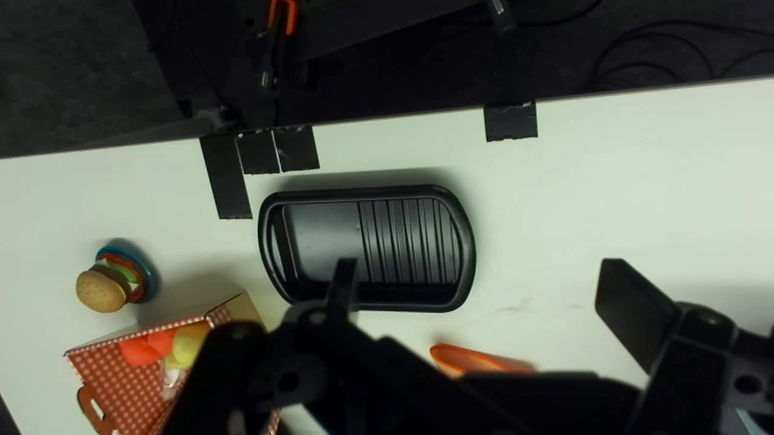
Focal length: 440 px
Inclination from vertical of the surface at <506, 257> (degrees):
90 degrees
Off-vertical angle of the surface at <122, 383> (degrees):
16 degrees
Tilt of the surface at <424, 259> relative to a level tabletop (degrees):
3 degrees
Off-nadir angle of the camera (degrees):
26 degrees
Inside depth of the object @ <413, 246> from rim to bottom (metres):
0.03 meters
